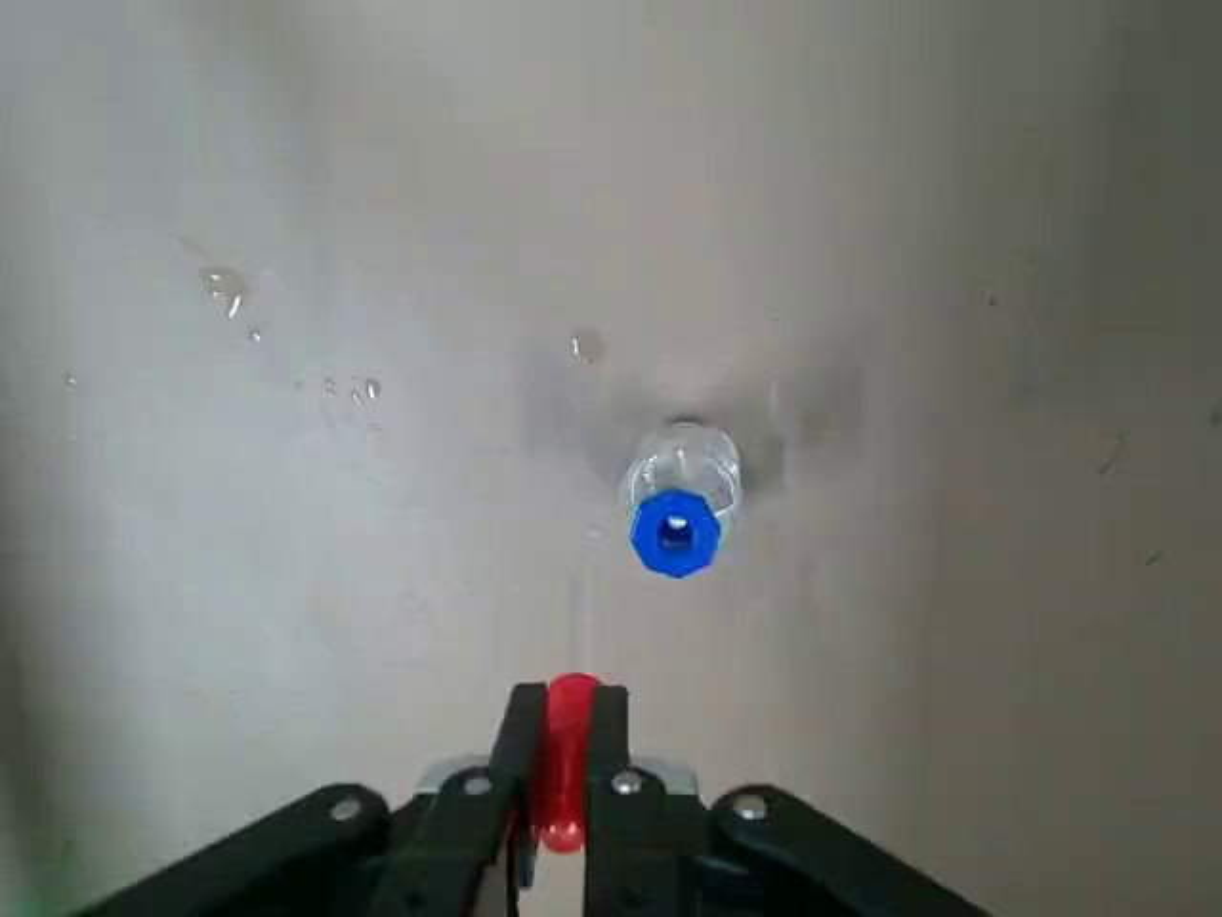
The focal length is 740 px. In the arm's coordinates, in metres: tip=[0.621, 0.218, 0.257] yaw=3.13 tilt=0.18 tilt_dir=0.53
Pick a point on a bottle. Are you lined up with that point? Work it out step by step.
Bottle: pixel (673, 505)
Spot straight below the gripper: (650, 524)
Gap right in the picture ≈ 0.009 m
Gap up in the picture ≈ 0.007 m
Picture right, in the arm's axes = (cos(yaw), sin(yaw)) = (cos(3.13), sin(3.13)) = (-1.000, 0.012)
Picture up, in the arm's axes = (-sin(yaw), cos(yaw)) = (-0.012, -1.000)
Move = gap right × picture right + gap up × picture up = 0.009 × (-1.000, 0.012) + 0.007 × (-0.012, -1.000) = (-0.009, -0.007) m
New position = tip + move = (0.621, 0.218) + (-0.009, -0.007) = (0.612, 0.211) m
Length of the move = √((-0.009)² + (-0.007)²) = 0.011 m
Lined up (within 0.02 m)? 0.011 < 0.02, so yes
